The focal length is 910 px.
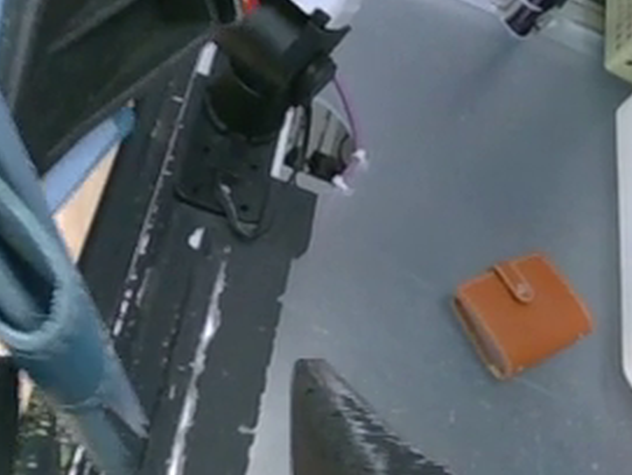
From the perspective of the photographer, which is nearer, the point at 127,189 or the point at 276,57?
the point at 276,57

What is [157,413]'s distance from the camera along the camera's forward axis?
59.0 cm

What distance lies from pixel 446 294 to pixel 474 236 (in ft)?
0.227

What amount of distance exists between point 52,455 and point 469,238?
15.38 inches

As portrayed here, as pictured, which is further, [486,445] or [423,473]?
[486,445]

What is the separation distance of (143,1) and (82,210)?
43.0cm

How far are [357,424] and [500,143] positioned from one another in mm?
762

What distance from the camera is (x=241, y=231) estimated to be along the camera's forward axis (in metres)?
0.684

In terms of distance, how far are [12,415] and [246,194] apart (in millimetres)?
572

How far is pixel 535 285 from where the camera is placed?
2.466 ft

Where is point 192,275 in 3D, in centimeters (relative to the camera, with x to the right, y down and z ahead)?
(-9.0, 2.8, 65.2)

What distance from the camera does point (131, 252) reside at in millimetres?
646

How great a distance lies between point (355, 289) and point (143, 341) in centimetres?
17.5

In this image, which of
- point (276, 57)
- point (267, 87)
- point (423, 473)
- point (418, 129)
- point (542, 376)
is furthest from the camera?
point (418, 129)

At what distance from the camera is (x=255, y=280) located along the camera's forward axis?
2.197ft

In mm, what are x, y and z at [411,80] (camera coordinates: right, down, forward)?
(86, -144, 846)

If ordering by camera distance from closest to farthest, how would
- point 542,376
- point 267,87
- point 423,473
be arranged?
point 423,473, point 267,87, point 542,376

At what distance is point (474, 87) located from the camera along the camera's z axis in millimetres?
877

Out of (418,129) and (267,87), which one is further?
(418,129)

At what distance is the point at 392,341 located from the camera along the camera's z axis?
27.35 inches

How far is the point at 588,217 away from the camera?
2.790ft

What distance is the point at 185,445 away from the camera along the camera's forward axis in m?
0.585

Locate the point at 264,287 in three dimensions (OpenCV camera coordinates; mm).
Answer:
(-39, 37, 669)
